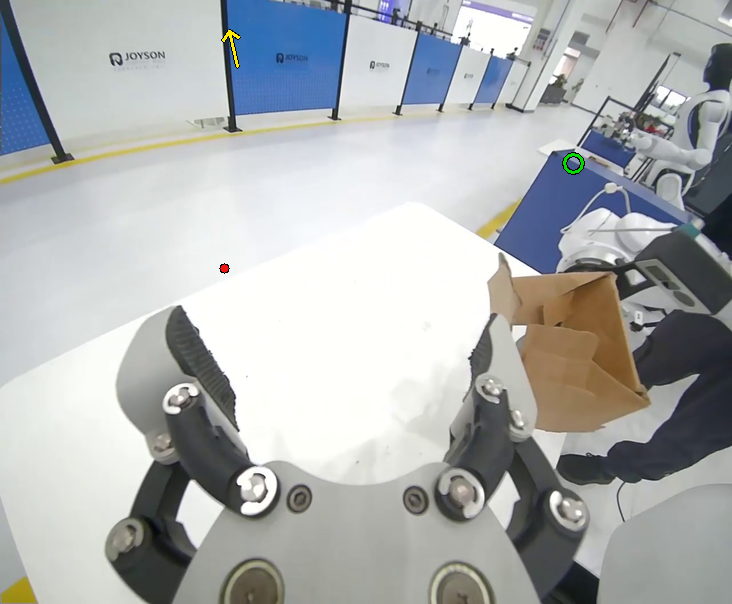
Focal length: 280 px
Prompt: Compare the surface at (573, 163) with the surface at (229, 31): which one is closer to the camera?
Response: The surface at (573, 163)

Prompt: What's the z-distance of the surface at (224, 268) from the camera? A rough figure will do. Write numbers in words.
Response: One thousand four hundred ten millimetres

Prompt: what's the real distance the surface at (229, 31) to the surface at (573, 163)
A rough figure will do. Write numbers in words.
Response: Two thousand six hundred ninety-one millimetres

